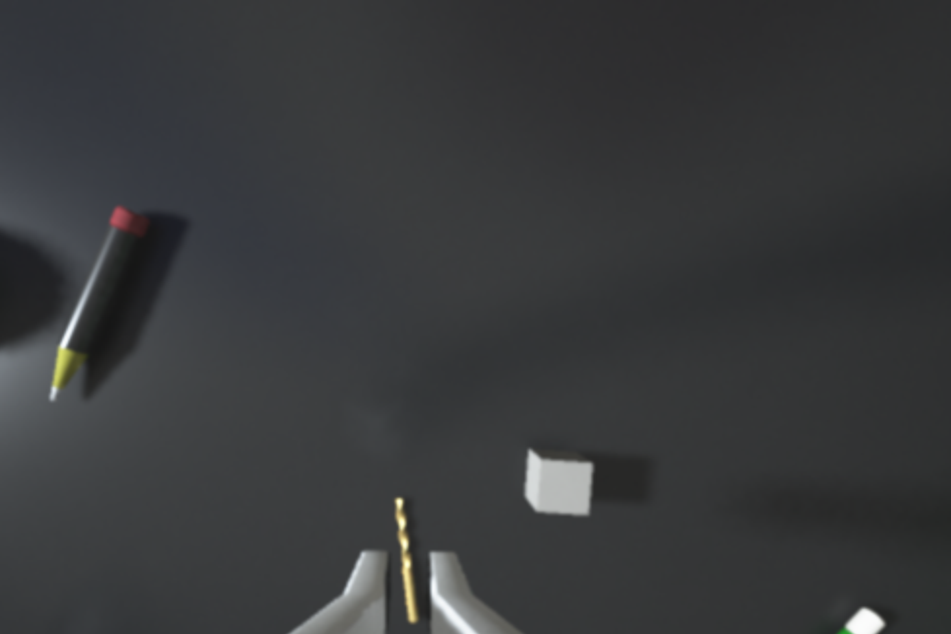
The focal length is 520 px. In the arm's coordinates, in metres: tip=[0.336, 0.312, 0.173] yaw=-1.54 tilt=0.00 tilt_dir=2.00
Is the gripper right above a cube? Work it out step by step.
Cube: at (559, 481)
Going straight down, the gripper lands at: (410, 478)
Offset right in the image ≈ 0.060 m
Offset up in the image ≈ 0.005 m
Image right, in the arm's axes = (cos(yaw), sin(yaw)) = (cos(-1.54), sin(-1.54)) = (0.031, -1.000)
Image up, in the arm's axes = (-sin(yaw), cos(yaw)) = (1.000, 0.031)
Move = offset right × image right + offset up × image up = 0.060 × (0.031, -1.000) + 0.005 × (1.000, 0.031) = (0.007, -0.060) m
Target = tip + move = (0.336, 0.312) + (0.007, -0.060) = (0.343, 0.252) m
Distance to move = √(0.007² + (-0.060)²) = 0.060 m
Lined up (within 0.02 m)? 0.060 ≥ 0.02, so no
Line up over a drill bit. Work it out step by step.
Drill bit: at (407, 564)
Going straight down, the gripper lands at: (410, 478)
Offset right in the image ≈ 0.000 m
Offset up in the image ≈ -0.037 m
Image right, in the arm's axes = (cos(yaw), sin(yaw)) = (cos(-1.54), sin(-1.54)) = (0.031, -1.000)
Image up, in the arm's axes = (-sin(yaw), cos(yaw)) = (1.000, 0.031)
Move = offset right × image right + offset up × image up = 0.000 × (0.031, -1.000) + (-0.037) × (1.000, 0.031) = (-0.037, -0.001) m
Target = tip + move = (0.336, 0.312) + (-0.037, -0.001) = (0.299, 0.311) m
Distance to move = √((-0.037)² + (-0.001)²) = 0.037 m
Lined up already (within 0.02 m)? 0.037 ≥ 0.02, so no
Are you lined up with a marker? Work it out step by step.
Marker: at (98, 294)
Going straight down, the gripper lands at: (410, 478)
Offset right in the image ≈ -0.130 m
Offset up in the image ≈ 0.079 m
Image right, in the arm's axes = (cos(yaw), sin(yaw)) = (cos(-1.54), sin(-1.54)) = (0.031, -1.000)
Image up, in the arm's axes = (-sin(yaw), cos(yaw)) = (1.000, 0.031)
Move = offset right × image right + offset up × image up = -0.130 × (0.031, -1.000) + 0.079 × (1.000, 0.031) = (0.075, 0.132) m
Target = tip + move = (0.336, 0.312) + (0.075, 0.132) = (0.411, 0.444) m
Distance to move = √(0.075² + 0.132²) = 0.152 m
Lined up (within 0.02 m)? 0.152 ≥ 0.02, so no
